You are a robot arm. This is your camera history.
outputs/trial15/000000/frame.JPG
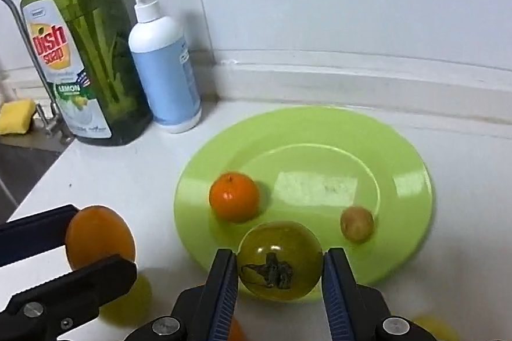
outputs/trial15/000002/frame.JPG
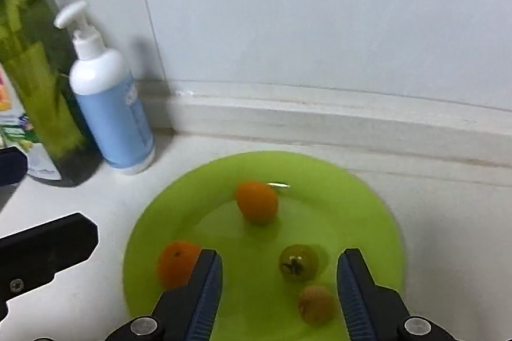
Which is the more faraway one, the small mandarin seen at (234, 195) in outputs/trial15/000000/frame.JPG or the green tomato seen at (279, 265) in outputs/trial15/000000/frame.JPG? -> small mandarin
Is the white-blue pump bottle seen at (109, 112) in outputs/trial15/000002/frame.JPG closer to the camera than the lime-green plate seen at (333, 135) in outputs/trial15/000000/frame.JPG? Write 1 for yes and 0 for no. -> 1
